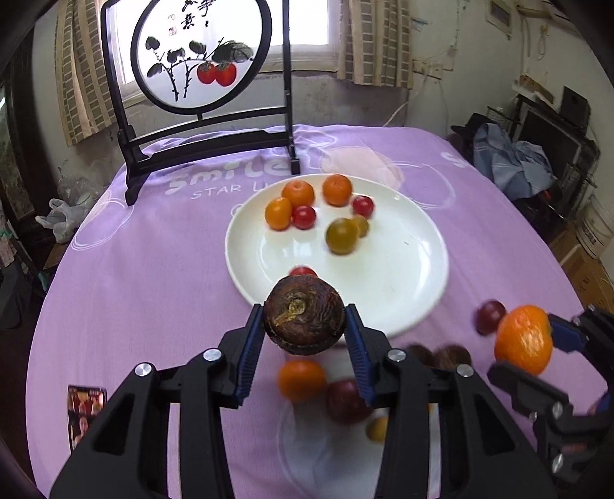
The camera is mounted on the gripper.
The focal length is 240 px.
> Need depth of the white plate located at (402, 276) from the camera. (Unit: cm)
about 25.3 centimeters
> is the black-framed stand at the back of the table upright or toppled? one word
Upright
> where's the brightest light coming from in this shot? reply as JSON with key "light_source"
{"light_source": "window"}
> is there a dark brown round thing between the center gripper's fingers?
Yes, there is
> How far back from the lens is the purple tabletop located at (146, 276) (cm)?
about 25.5 centimeters
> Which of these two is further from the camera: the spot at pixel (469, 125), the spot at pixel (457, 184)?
the spot at pixel (469, 125)
